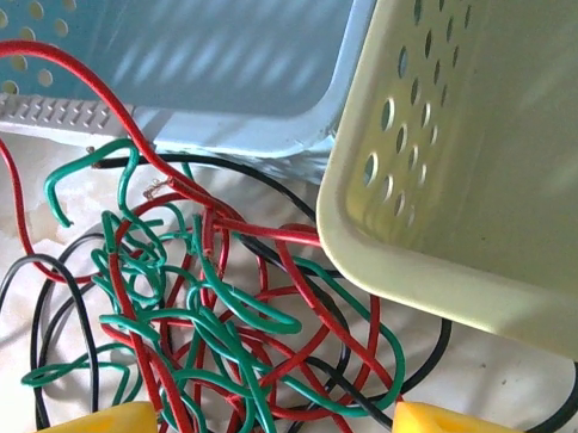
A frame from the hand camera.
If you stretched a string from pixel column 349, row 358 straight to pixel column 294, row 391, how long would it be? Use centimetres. 3.1 cm.
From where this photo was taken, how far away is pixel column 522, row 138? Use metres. 0.172 m.
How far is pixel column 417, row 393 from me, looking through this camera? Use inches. 6.6 in.
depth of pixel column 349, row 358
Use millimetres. 167 mm.
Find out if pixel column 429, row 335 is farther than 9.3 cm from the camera Yep.
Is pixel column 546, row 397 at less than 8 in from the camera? Yep.
